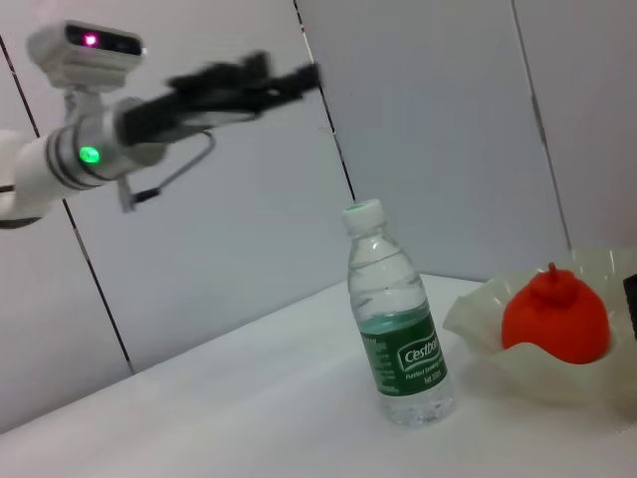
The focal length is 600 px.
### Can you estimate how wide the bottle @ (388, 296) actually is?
56 mm

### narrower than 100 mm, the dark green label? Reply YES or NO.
YES

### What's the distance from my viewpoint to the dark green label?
455 mm

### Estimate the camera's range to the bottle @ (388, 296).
449 mm

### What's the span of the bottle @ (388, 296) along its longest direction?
178 mm

